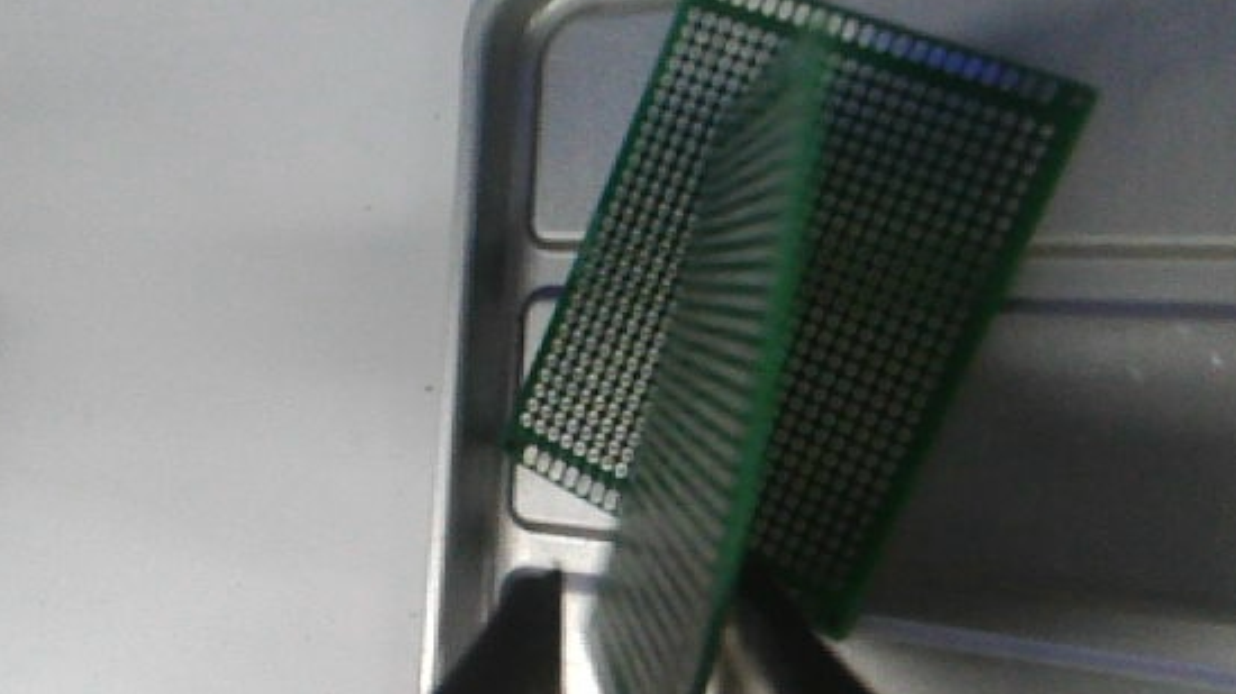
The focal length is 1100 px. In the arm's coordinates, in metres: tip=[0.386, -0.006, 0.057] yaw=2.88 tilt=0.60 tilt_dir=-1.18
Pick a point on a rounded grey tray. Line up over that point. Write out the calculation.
Rounded grey tray: at (493, 106)
Spot straight below the gripper: (644, 653)
Gap right in the picture ≈ -0.041 m
Gap up in the picture ≈ 0.078 m
Picture right, in the arm's axes = (cos(yaw), sin(yaw)) = (cos(2.88), sin(2.88)) = (-0.966, 0.259)
Picture up, in the arm's axes = (-sin(yaw), cos(yaw)) = (-0.259, -0.966)
Move = gap right × picture right + gap up × picture up = -0.041 × (-0.966, 0.259) + 0.078 × (-0.259, -0.966) = (0.019, -0.086) m
Target = tip + move = (0.386, -0.006) + (0.019, -0.086) = (0.405, -0.092) m
Distance to move = √(0.019² + (-0.086)²) = 0.088 m
Already lined up (within 0.02 m)? 0.088 ≥ 0.02, so no
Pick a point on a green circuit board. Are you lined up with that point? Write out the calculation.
Green circuit board: at (724, 445)
Spot straight below the gripper: (644, 653)
Gap right in the picture ≈ 0.012 m
Gap up in the picture ≈ 0.022 m
Picture right, in the arm's axes = (cos(yaw), sin(yaw)) = (cos(2.88), sin(2.88)) = (-0.966, 0.259)
Picture up, in the arm's axes = (-sin(yaw), cos(yaw)) = (-0.259, -0.966)
Move = gap right × picture right + gap up × picture up = 0.012 × (-0.966, 0.259) + 0.022 × (-0.259, -0.966) = (-0.017, -0.018) m
Target = tip + move = (0.386, -0.006) + (-0.017, -0.018) = (0.369, -0.024) m
Distance to move = √((-0.017)² + (-0.018)²) = 0.025 m
Lined up (within 0.02 m)? 0.025 ≥ 0.02, so no
